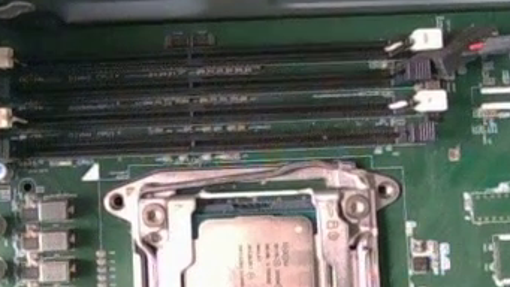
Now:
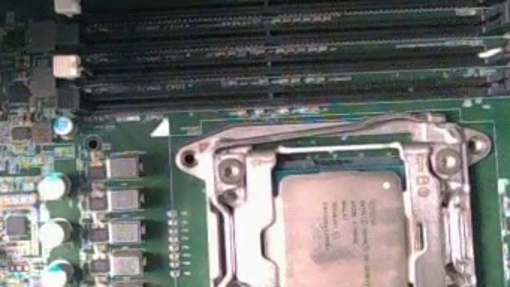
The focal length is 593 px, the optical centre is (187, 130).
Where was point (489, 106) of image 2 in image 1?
[399, 153]
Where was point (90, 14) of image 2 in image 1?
[25, 64]
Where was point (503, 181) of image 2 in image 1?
[410, 224]
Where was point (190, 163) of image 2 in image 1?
[118, 206]
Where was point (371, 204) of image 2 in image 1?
[284, 246]
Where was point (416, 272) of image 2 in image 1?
out of view
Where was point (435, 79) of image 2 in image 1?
[348, 128]
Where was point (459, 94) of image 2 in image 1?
[370, 143]
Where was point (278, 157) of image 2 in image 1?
[199, 202]
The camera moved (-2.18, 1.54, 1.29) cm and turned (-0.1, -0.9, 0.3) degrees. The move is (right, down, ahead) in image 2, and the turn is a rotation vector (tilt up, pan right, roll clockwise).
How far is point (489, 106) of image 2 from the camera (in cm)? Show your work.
Same point in image 1: (399, 153)
Lens distortion: small
With the camera's turn undone = (399, 153) rotated by (0.1, 0.9, -0.3) degrees = (410, 151)
Disparity in x = 410 − 489 = -79 px
Pixels from centre = 410 − 187 = 223 px
Depth = (focal length × move right − pixels from centre × move ahead) / disparity = (593 × (-2.18) − 223 × 1.29) / (-79) = (-1292.74 − 287.67) / (-79) = -1580.41 / (-79) = 20.0 cm
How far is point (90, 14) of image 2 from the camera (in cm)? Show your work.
Same point in image 1: (25, 64)
Lens distortion: small
With the camera's turn undone = (25, 64) rotated by (0.1, 0.9, -0.3) degrees = (35, 64)
Disparity in x = 35 − 90 = -55 px
Pixels from centre = 35 − 187 = -152 px
Depth = (focal length × move right − pixels from centre × move ahead) / disparity = (593 × (-2.18) − (-152) × 1.29) / (-55) = (-1292.74 − (-196.08)) / (-55) = -1096.66 / (-55) = 19.9 cm
